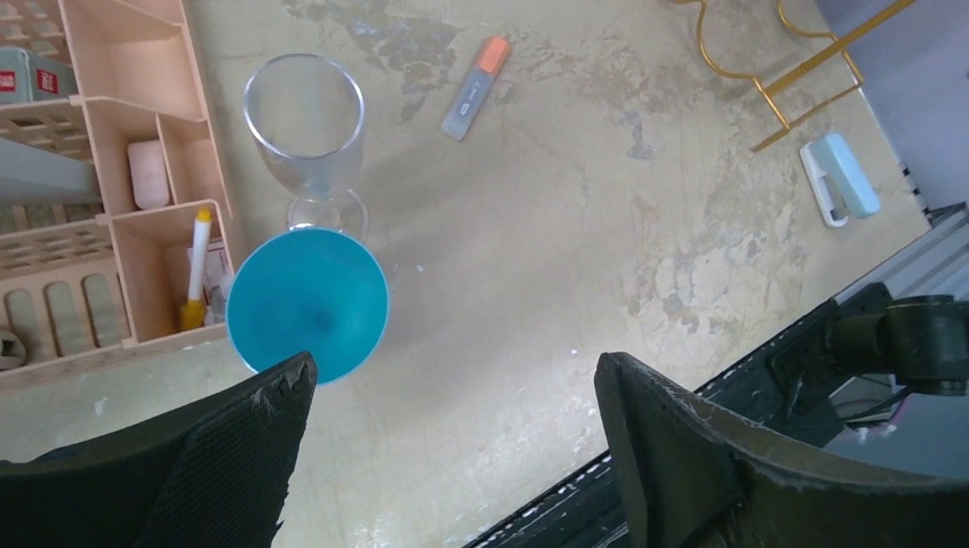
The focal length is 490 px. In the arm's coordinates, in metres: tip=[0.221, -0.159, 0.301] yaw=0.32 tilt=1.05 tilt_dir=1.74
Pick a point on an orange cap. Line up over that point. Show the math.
Orange cap: at (496, 50)
Where the gripper would land: (395, 371)
Gap right in the image ≈ 0.082 m
Gap up in the image ≈ 0.308 m
Image right, in the arm's axes = (cos(yaw), sin(yaw)) = (cos(0.32), sin(0.32)) = (0.949, 0.315)
Image up, in the arm's axes = (-sin(yaw), cos(yaw)) = (-0.315, 0.949)
Move = gap right * image right + gap up * image up = 0.082 * (0.949, 0.315) + 0.308 * (-0.315, 0.949) = (-0.019, 0.318) m
Target = tip + move = (0.221, -0.159) + (-0.019, 0.318) = (0.202, 0.159) m
Length of the move = sqrt((-0.019)^2 + 0.318^2) = 0.319 m
Lined up to begin with (within 0.02 m)? 0.319 >= 0.02, so no
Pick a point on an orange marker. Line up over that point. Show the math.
Orange marker: at (469, 102)
Where the gripper would land: (395, 371)
Gap right in the image ≈ 0.056 m
Gap up in the image ≈ 0.251 m
Image right, in the arm's axes = (cos(yaw), sin(yaw)) = (cos(0.32), sin(0.32)) = (0.949, 0.315)
Image up, in the arm's axes = (-sin(yaw), cos(yaw)) = (-0.315, 0.949)
Move = gap right * image right + gap up * image up = 0.056 * (0.949, 0.315) + 0.251 * (-0.315, 0.949) = (-0.026, 0.256) m
Target = tip + move = (0.221, -0.159) + (-0.026, 0.256) = (0.195, 0.097) m
Length of the move = sqrt((-0.026)^2 + 0.256^2) = 0.257 m
Lined up to begin with (within 0.02 m)? 0.257 >= 0.02, so no
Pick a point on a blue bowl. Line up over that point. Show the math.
Blue bowl: at (307, 296)
Where the gripper would land: (395, 371)
Gap right in the image ≈ -0.068 m
Gap up in the image ≈ 0.050 m
Image right, in the arm's axes = (cos(yaw), sin(yaw)) = (cos(0.32), sin(0.32)) = (0.949, 0.315)
Image up, in the arm's axes = (-sin(yaw), cos(yaw)) = (-0.315, 0.949)
Move = gap right * image right + gap up * image up = -0.068 * (0.949, 0.315) + 0.050 * (-0.315, 0.949) = (-0.080, 0.026) m
Target = tip + move = (0.221, -0.159) + (-0.080, 0.026) = (0.141, -0.133) m
Length of the move = sqrt((-0.080)^2 + 0.026^2) = 0.084 m
Lined up to begin with (within 0.02 m)? 0.084 >= 0.02, so no
